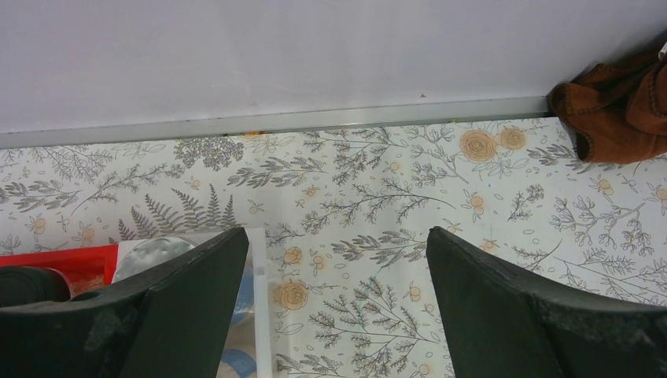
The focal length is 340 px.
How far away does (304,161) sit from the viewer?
381 mm

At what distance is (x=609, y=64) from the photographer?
1.185ft

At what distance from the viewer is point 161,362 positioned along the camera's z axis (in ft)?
0.26

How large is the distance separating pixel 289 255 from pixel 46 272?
19.5 centimetres

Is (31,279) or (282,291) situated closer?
(31,279)

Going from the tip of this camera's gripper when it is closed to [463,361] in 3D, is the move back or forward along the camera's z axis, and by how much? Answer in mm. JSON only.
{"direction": "back", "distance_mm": 43}

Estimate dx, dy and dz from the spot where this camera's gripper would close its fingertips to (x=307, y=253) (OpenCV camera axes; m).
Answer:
(-0.030, 0.043, 0.200)

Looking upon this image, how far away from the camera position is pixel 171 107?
1.288 feet

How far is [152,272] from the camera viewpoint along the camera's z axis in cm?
9.4

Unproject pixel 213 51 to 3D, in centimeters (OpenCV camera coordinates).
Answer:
(-11.3, -12.9, 30.9)

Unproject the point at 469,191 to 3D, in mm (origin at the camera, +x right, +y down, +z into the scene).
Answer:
(143, -1, 364)

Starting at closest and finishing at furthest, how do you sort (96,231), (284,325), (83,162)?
(284,325) < (96,231) < (83,162)

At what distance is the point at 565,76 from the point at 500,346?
406mm

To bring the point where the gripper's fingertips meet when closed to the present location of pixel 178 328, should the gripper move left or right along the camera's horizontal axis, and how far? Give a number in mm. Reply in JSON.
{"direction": "left", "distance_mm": 40}

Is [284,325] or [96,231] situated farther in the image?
[96,231]

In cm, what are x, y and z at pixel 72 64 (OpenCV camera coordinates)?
(-24.6, -11.9, 31.4)

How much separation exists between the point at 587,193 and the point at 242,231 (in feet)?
1.23

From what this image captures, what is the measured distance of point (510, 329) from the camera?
77mm

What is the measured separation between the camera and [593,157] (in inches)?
13.82

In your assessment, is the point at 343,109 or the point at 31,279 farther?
the point at 343,109

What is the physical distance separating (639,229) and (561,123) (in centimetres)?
13.5

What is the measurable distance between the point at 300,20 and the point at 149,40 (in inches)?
5.24

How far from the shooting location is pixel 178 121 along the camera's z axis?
41.5cm

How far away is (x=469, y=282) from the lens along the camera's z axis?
10.0 cm

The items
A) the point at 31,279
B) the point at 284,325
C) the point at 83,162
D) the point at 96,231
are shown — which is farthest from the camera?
the point at 83,162

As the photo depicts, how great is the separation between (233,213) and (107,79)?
0.18 meters

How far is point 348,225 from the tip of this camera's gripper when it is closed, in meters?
0.21
